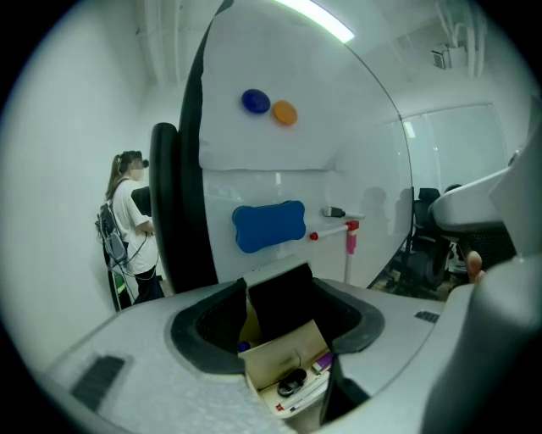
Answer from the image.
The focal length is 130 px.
Question: How far does the surface at column 322, row 227 sit from the surface at column 318, row 175? Use a full sentence.
Answer: Measured point to point, the surface at column 318, row 175 and the surface at column 322, row 227 are 6.6cm apart.

Question: Is the blue eraser near column 268, row 225 more remote from the camera than the surface at column 322, row 227?
Answer: no

Question: How far is the surface at column 306, row 191 from the blue eraser near column 268, row 225? Use a full sentence.
Answer: The direct distance between the surface at column 306, row 191 and the blue eraser near column 268, row 225 works out to 6.4cm.

Question: the depth at the surface at column 366, row 280? Use a full sentence.
Answer: Measured from the camera, the surface at column 366, row 280 is 26.9cm away.

Question: What's the distance to the surface at column 306, row 191 from the camera position? Use a full sentence.
Answer: The range from the camera to the surface at column 306, row 191 is 14.4cm.

Question: The surface at column 366, row 280 and the surface at column 215, row 307: distance? Use a full sentence.
Answer: In the real scene, the surface at column 366, row 280 and the surface at column 215, row 307 are separated by 35.6cm, point to point.

Question: What's farther from the viewpoint: the surface at column 212, row 119 or the surface at column 215, row 307? Use a full sentence.
Answer: Comparing the surface at column 212, row 119 with the surface at column 215, row 307, the object at greater depth is the surface at column 212, row 119.

Question: 30cm — is the surface at column 318, row 175 closer than that to the camera?
Answer: yes

